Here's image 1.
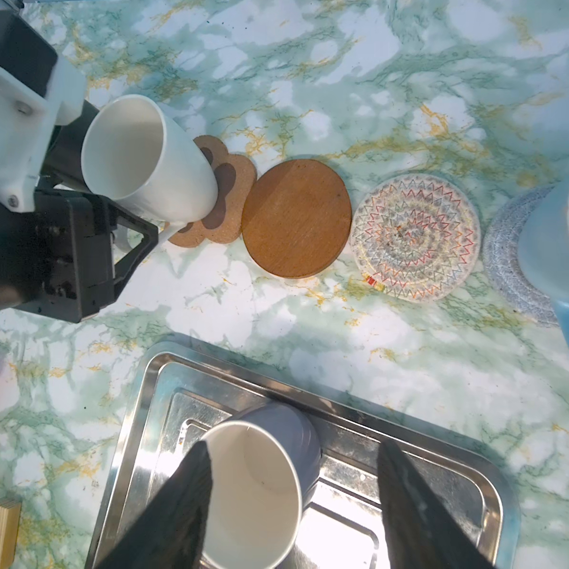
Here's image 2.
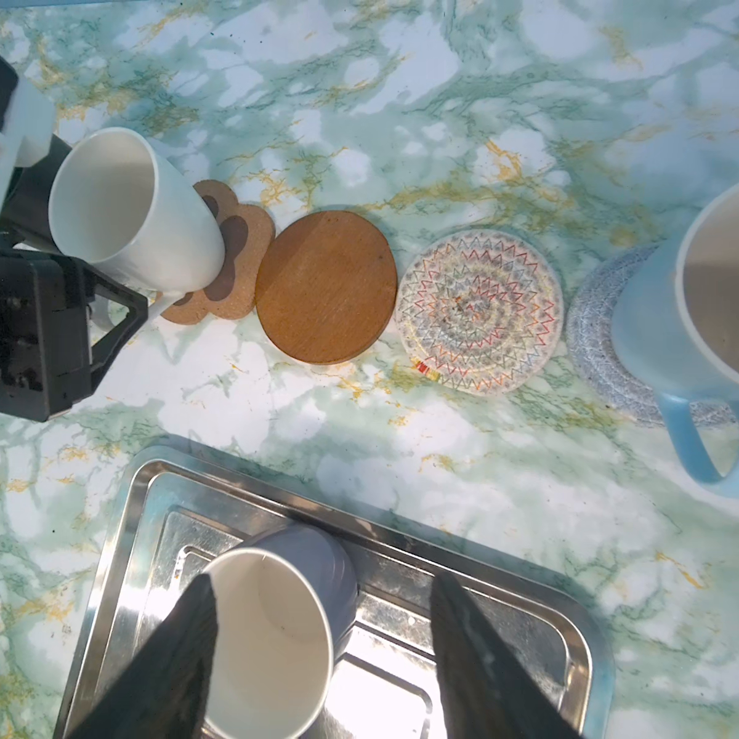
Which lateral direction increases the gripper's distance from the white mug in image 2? right
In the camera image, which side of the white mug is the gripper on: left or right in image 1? right
